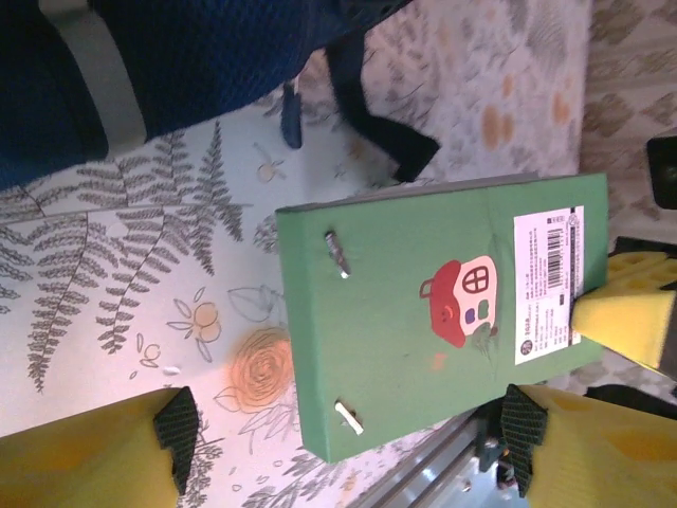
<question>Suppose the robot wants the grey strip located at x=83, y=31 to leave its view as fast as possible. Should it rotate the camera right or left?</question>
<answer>right</answer>
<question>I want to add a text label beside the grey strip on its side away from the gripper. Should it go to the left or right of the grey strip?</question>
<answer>left</answer>
